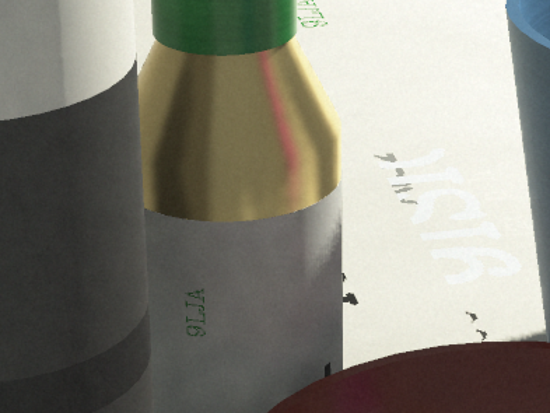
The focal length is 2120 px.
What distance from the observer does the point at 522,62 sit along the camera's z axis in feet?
1.526

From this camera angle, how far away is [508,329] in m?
0.529

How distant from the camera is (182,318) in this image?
1.461 ft

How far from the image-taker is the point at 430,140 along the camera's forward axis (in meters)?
0.638

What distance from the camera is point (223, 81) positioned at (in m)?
0.429

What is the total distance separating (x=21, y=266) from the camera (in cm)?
37.1

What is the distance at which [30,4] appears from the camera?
353mm

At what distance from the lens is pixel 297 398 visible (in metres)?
0.437
